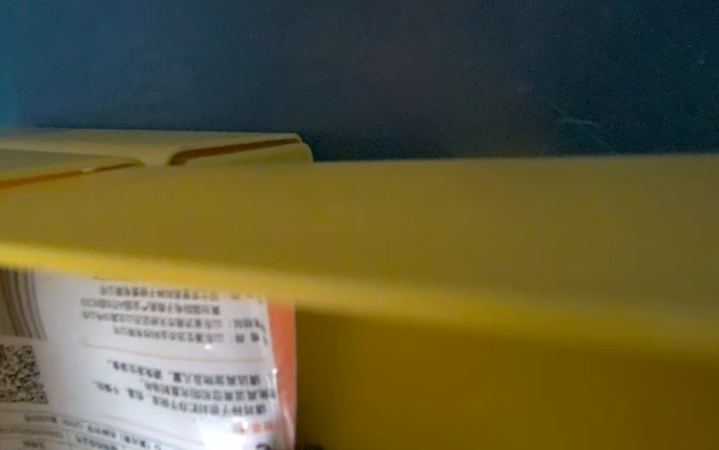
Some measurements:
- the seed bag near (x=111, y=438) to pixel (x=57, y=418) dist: 1.5 cm
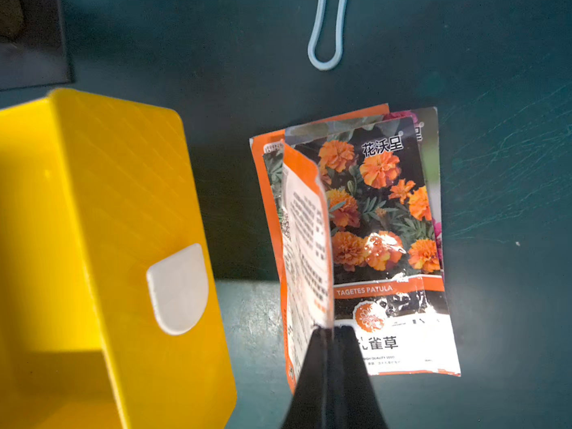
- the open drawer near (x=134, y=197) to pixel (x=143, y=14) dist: 20.6 cm
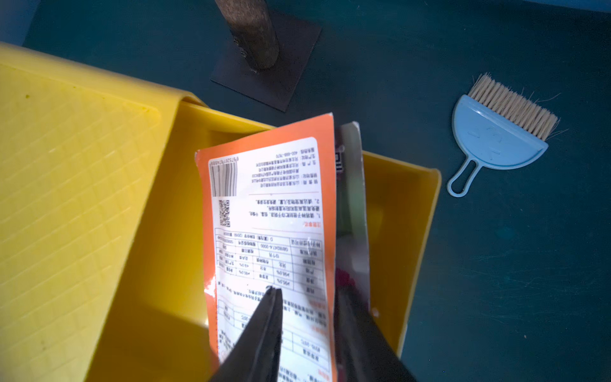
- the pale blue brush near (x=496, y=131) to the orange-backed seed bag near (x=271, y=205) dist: 34.3 cm
